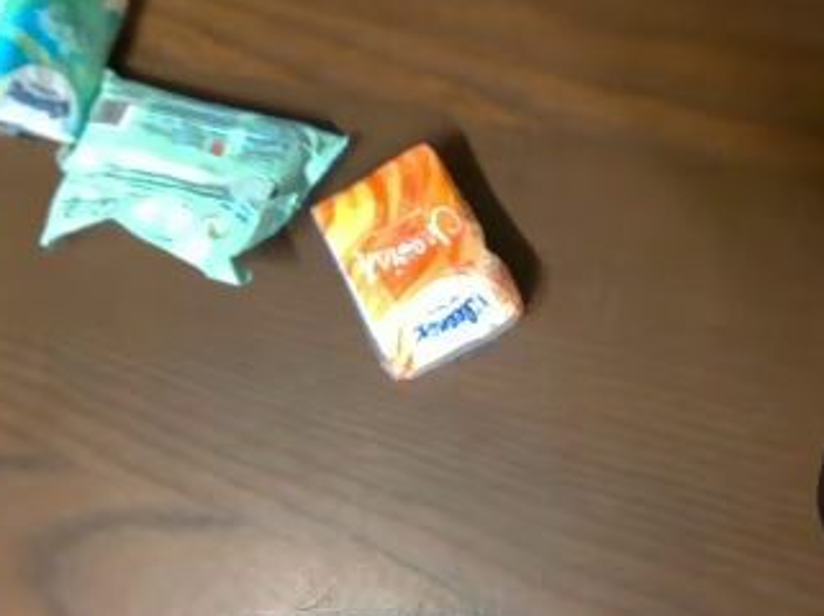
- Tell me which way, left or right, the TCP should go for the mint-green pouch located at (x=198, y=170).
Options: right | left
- left
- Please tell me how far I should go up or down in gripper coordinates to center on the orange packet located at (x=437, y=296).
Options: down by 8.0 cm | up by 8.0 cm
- down by 8.0 cm
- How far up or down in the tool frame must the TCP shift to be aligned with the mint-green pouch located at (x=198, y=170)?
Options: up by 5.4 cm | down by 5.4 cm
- down by 5.4 cm
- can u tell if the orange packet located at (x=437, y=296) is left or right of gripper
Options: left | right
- right
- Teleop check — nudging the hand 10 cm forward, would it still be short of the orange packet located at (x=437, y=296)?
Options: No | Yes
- Yes
